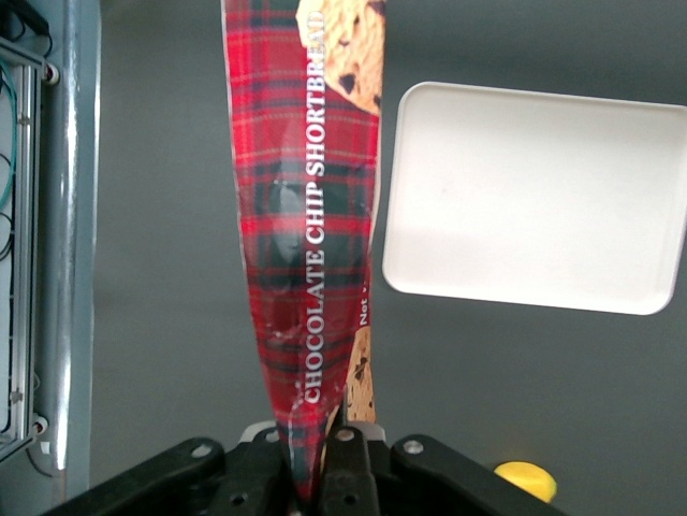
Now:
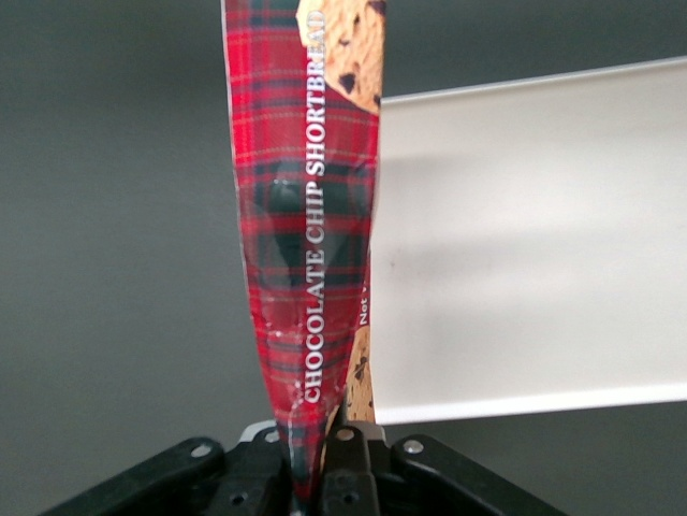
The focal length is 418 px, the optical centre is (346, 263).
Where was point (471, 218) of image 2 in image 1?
[496, 170]
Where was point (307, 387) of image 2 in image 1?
moved
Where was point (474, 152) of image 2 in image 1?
[507, 129]
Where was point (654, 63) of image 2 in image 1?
[622, 100]
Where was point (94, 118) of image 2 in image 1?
hidden
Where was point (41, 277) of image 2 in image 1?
[202, 150]
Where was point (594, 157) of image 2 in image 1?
[577, 148]
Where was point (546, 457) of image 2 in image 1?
[511, 336]
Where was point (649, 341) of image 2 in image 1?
[588, 271]
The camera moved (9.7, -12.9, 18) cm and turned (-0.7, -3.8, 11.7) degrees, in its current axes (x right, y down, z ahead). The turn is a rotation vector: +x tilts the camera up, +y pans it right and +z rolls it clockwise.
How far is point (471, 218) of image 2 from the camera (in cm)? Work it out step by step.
Same point in image 1: (496, 170)
Lens distortion: small
With the camera's turn undone = (496, 170) rotated by (0.7, 3.8, -11.7) degrees = (505, 130)
Disparity in y = 130 - 218 = -88 px
Pixels from centre = 130 - 263 = -133 px
Depth = (focal length · move down - pixels from centre · move ahead) / disparity = (418 · (-12.9) - (-133) · 18) / (-88) = (-5392.2 - (-2394)) / (-88) = -2998.2 / (-88) = 34.1 cm
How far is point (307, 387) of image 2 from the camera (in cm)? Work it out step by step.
Same point in image 1: it moved, so can't triangulate
Estimated depth ≈ 9.4 cm
